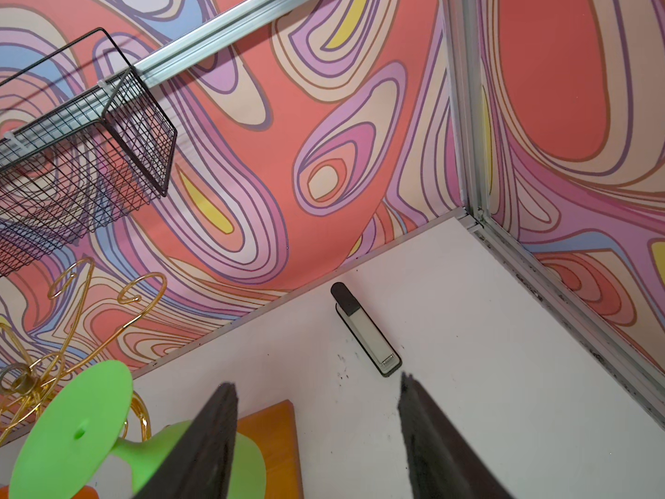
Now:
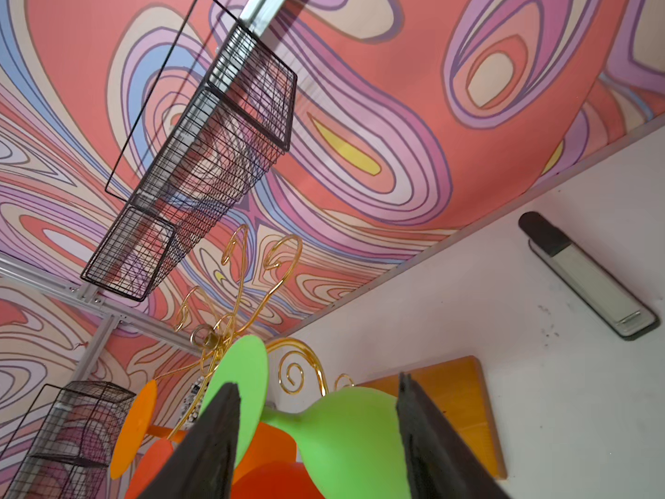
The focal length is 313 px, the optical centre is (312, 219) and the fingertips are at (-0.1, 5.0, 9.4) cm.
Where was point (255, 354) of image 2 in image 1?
[116, 376]
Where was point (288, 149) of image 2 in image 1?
[165, 195]
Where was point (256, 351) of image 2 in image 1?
[119, 378]
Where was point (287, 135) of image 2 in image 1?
[166, 179]
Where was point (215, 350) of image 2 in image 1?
[26, 396]
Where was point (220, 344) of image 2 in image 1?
[33, 389]
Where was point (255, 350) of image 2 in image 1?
[118, 377]
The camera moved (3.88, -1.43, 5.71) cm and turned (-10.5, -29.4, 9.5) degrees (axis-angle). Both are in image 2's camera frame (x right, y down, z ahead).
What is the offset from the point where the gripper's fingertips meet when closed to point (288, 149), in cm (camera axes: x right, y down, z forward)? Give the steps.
Match in image 1: (165, 195)
Lens distortion: small
Corrected for the turn = (165, 195) rotated by (10.5, 29.4, -9.5) degrees = (327, 150)
Shift in x = 327 − 288 = 39 px
Pixels from centre = 327 − 312 = 15 px
Depth = (focal length × move right − pixels from centre × move ahead) ÷ shift = (313 × 3.88 − 15 × 5.71) ÷ 39 = (1214.44 − 85.65) ÷ 39 = 1128.79 ÷ 39 = 28.9 cm
Right of the camera ≈ -2.2 cm
Down from the camera ≈ -6.0 cm
Offset = (right, down, depth) − fingertips = (-2.2, -6.0, 28.9) − (-0.1, 5.0, 9.4) = (-2.1, -11.0, 19.5) cm
Between the fingers? no
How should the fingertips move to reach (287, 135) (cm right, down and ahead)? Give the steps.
Match in image 1: (166, 179)
Lens distortion: small
Corrected for the turn = (166, 179) rotated by (10.5, 29.4, -9.5) degrees = (325, 135)
Shift in x = 325 − 287 = 38 px
Pixels from centre = 325 − 312 = 13 px
Depth = (focal length × move right − pixels from centre × move ahead) ÷ shift = (313 × 3.88 − 13 × 5.71) ÷ 38 = (1214.44 − 74.23) ÷ 38 = 1140.21 ÷ 38 = 30.0 cm
Right of the camera ≈ -2.4 cm
Down from the camera ≈ -7.5 cm
Offset = (right, down, depth) − fingertips = (-2.4, -7.5, 30.0) − (-0.1, 5.0, 9.4) = (-2.3, -12.5, 20.6) cm
Between the fingers? no
